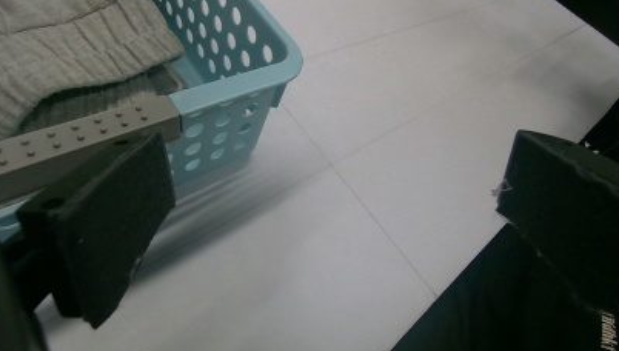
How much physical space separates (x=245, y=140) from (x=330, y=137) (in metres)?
0.073

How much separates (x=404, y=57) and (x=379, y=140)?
0.117 meters

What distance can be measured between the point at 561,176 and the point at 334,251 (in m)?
0.141

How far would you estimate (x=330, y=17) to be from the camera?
0.320 meters

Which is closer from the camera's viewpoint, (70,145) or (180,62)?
(70,145)

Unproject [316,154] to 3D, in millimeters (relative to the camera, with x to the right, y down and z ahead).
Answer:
(5, -14, 231)

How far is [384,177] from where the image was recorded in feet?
0.780

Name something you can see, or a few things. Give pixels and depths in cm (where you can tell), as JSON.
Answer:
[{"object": "basket", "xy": [244, 73]}, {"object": "grey cloth", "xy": [65, 50], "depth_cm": 16.3}]

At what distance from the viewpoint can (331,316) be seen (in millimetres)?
178

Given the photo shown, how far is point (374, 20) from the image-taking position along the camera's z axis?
0.341 m

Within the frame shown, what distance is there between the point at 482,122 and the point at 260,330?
265 millimetres

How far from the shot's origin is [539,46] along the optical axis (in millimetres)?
423

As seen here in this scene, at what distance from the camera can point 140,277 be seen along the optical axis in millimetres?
161

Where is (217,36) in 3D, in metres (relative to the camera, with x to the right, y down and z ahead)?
(-0.053, -0.081, 0.194)

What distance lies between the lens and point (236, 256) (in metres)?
0.180

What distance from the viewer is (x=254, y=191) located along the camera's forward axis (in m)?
0.203

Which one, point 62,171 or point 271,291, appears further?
point 271,291

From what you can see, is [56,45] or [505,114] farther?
[505,114]
